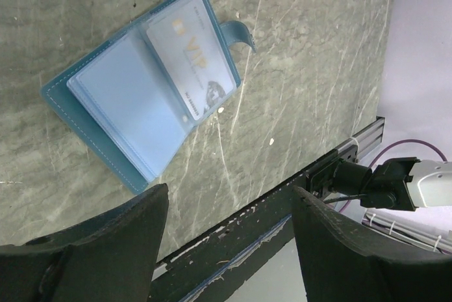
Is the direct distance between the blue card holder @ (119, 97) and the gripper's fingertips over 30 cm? No
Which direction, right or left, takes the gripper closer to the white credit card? Left
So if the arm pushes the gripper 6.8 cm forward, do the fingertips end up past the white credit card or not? No
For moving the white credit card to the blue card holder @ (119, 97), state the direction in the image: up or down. Down
